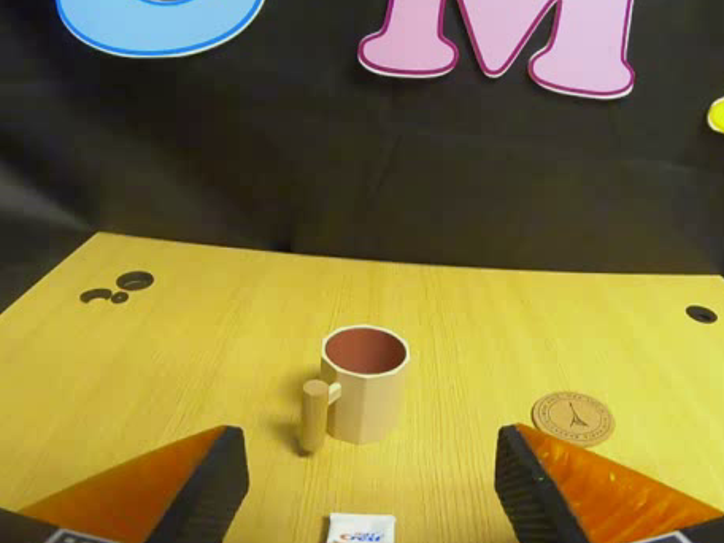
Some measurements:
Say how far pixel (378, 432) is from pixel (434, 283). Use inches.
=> Pixel (378, 432) and pixel (434, 283) sit about 12.9 inches from each other.
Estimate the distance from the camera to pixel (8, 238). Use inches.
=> The z-distance from the camera to pixel (8, 238) is 28.2 inches.
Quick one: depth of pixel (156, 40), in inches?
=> From where the picture was taken, pixel (156, 40) is about 21.0 inches away.
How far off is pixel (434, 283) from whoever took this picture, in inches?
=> From where the picture was taken, pixel (434, 283) is about 28.0 inches away.
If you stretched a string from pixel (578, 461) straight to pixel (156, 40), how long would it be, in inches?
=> The 3D distance between pixel (578, 461) and pixel (156, 40) comes to 25.4 inches.
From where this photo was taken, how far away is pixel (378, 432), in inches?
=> As far as I can tell, pixel (378, 432) is 16.8 inches from the camera.
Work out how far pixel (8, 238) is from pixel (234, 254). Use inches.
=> The Euclidean distance from pixel (8, 238) to pixel (234, 254) measures 16.3 inches.
